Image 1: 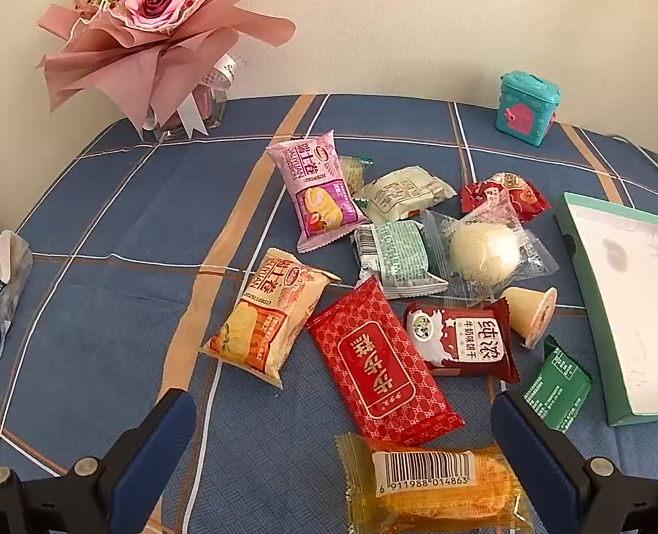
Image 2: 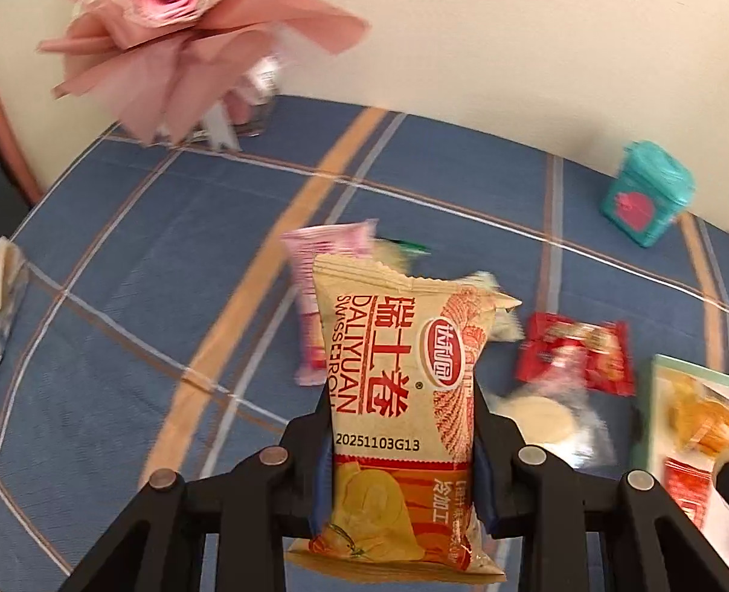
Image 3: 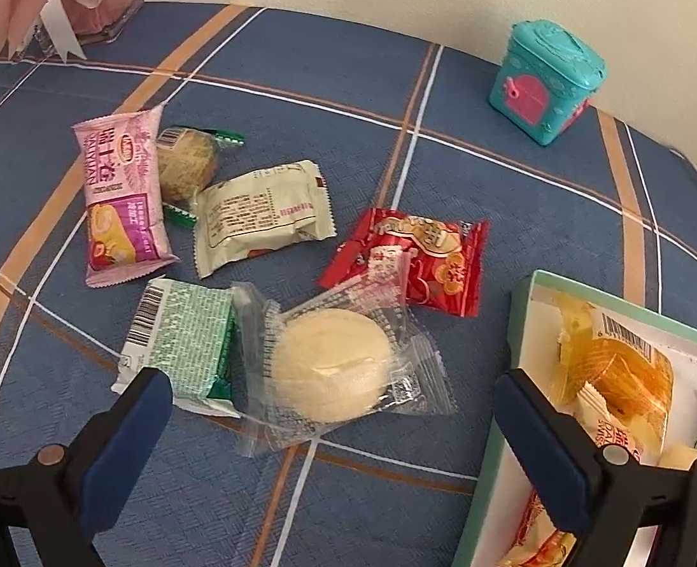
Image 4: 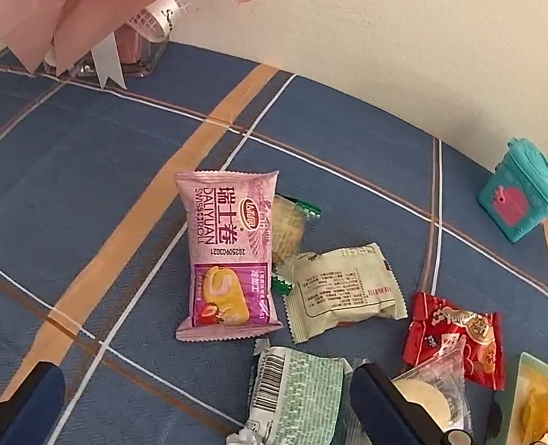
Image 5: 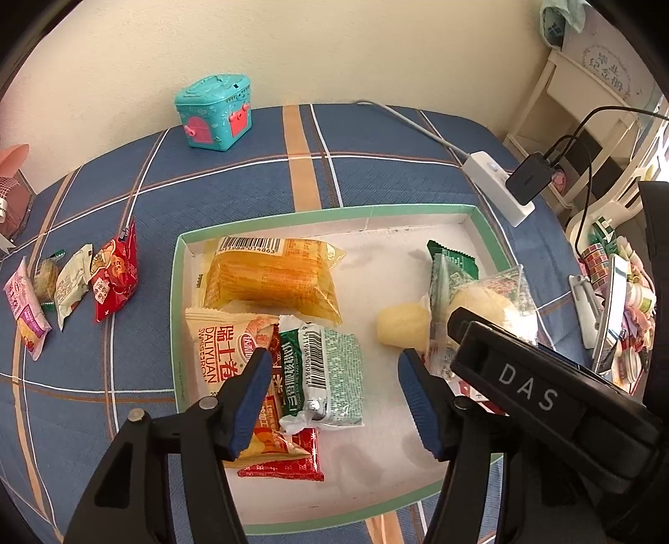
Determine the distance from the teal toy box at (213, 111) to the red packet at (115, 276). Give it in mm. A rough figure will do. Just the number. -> 198
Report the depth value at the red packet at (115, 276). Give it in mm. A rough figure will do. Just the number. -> 149
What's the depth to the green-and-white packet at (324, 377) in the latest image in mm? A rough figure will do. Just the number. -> 140
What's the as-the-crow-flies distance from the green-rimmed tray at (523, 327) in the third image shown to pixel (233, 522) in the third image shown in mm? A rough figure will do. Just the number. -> 180
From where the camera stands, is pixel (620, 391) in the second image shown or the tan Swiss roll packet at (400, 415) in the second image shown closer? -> tan Swiss roll packet at (400, 415) in the second image shown
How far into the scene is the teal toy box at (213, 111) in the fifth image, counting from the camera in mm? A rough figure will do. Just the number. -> 210
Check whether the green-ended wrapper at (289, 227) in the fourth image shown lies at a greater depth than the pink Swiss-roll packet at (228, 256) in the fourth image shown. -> yep
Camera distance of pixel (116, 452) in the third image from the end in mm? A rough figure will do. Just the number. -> 69
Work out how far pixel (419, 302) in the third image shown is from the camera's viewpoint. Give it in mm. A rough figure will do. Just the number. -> 203
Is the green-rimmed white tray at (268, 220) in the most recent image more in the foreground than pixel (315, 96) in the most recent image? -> yep
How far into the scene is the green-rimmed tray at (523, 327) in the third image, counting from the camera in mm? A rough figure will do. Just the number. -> 193
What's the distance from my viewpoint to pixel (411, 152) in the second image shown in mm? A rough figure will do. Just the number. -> 372
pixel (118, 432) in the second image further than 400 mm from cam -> nope
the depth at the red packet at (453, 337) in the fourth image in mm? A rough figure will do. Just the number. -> 202
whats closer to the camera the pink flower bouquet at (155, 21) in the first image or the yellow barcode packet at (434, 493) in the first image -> yellow barcode packet
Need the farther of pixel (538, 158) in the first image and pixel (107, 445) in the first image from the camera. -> pixel (538, 158) in the first image
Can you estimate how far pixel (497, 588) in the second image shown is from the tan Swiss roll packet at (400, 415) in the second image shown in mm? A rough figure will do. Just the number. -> 190
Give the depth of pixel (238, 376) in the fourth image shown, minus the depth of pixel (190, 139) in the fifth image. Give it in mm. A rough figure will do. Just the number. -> -61
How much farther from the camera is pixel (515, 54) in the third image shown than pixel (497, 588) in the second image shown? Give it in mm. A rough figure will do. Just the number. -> 84
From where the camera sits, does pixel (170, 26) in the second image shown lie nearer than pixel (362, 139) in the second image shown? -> yep
